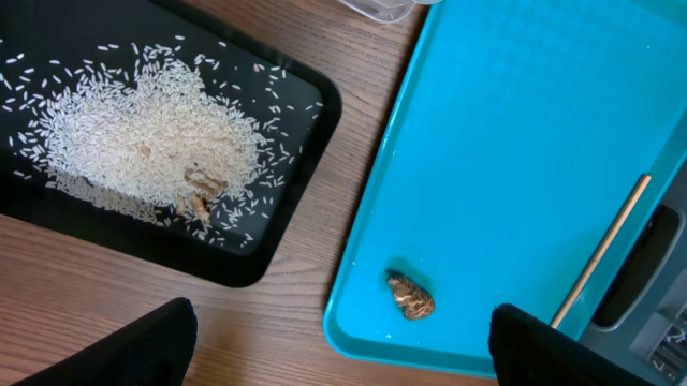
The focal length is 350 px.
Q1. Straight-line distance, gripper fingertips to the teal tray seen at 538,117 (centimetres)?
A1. 30.7 cm

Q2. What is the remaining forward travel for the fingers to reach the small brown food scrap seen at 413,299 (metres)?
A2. 0.182 m

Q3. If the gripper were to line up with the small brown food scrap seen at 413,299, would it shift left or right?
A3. right

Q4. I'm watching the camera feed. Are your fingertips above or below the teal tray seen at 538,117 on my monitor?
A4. below

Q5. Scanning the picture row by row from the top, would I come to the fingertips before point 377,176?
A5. no

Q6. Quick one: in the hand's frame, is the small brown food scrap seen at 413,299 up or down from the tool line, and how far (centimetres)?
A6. 16.4 cm down

